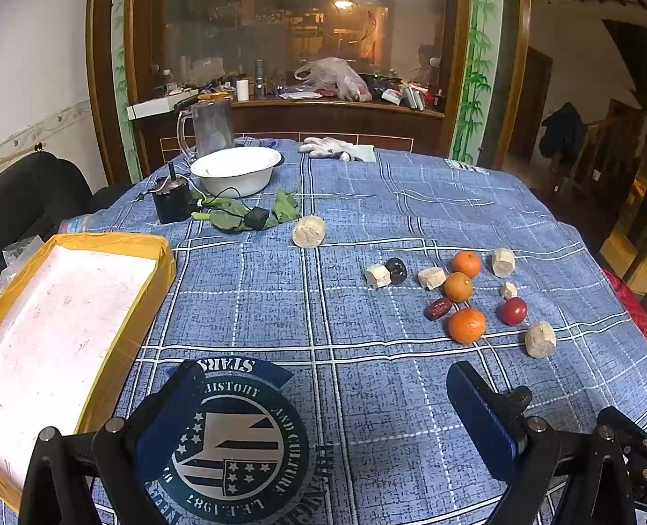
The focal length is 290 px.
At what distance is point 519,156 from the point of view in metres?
3.67

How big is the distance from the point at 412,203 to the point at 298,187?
19.0 cm

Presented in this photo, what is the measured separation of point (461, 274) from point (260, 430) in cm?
24.6

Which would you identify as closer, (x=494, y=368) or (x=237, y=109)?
(x=494, y=368)

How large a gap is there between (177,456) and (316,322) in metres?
0.17

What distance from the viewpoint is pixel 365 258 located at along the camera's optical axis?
332 millimetres

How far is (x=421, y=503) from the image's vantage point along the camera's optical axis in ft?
0.44

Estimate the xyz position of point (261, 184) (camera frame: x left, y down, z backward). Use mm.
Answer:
(99, -125, -441)

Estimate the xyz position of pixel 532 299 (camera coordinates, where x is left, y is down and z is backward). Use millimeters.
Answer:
(-261, 43, -291)

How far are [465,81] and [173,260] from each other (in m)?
1.18

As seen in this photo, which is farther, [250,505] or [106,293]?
[106,293]

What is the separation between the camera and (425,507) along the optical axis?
131 mm

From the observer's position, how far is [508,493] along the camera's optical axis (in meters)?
0.04

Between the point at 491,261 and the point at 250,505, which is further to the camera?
the point at 491,261

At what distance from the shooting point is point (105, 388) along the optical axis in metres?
0.15

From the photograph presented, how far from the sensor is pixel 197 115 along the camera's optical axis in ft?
1.52

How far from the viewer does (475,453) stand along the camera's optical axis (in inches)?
6.26
